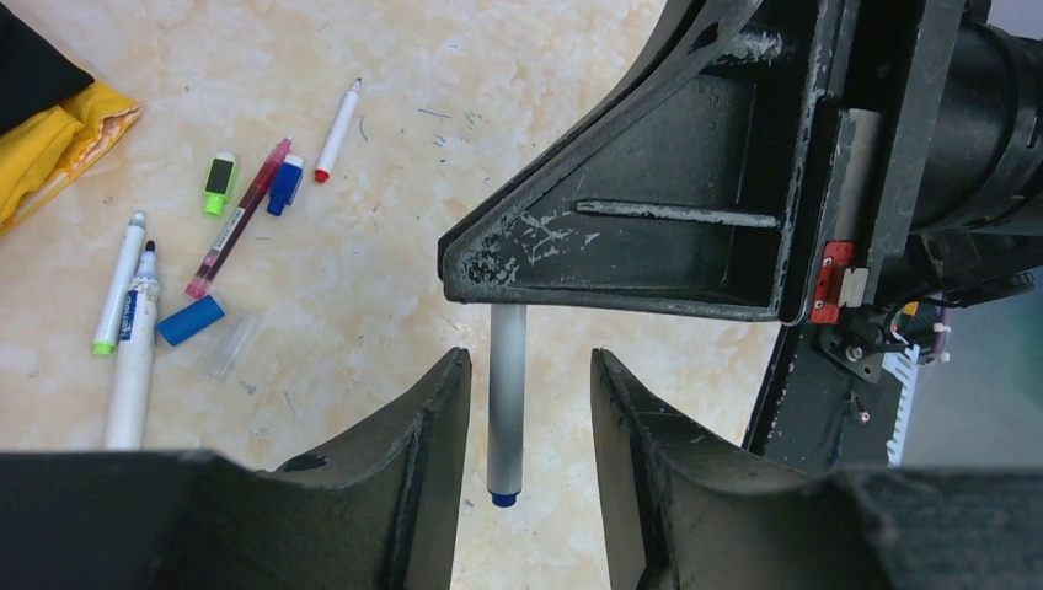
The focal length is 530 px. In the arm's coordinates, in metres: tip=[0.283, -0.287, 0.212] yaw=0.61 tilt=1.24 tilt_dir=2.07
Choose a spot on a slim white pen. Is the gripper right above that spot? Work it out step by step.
Slim white pen: at (106, 332)
Where the gripper would land: (437, 432)
Offset right in the picture ≈ -0.179 m
Offset up in the picture ≈ 0.043 m
Picture right, in the arm's axes = (cos(yaw), sin(yaw)) = (cos(0.61), sin(0.61)) = (0.820, 0.573)
Picture up, in the arm's axes = (-sin(yaw), cos(yaw)) = (-0.573, 0.820)
Move = offset right · picture right + offset up · picture up = -0.179 · (0.820, 0.573) + 0.043 · (-0.573, 0.820) = (-0.171, -0.067) m
Target = tip + move = (0.283, -0.287) + (-0.171, -0.067) = (0.112, -0.354) m
Distance to move = √((-0.171)² + (-0.067)²) = 0.184 m
Lined up (within 0.02 m)? 0.184 ≥ 0.02, so no
